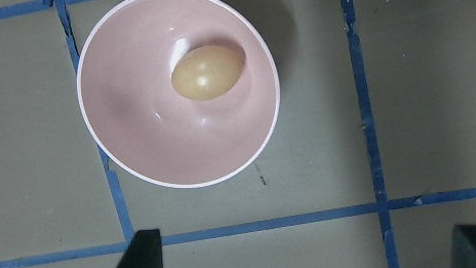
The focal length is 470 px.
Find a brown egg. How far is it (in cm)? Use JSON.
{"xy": [209, 70], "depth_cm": 37.2}
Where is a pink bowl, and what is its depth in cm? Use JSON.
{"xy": [173, 140], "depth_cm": 39.8}
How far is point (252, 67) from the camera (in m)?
0.39
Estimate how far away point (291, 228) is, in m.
0.44
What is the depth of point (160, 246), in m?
0.15
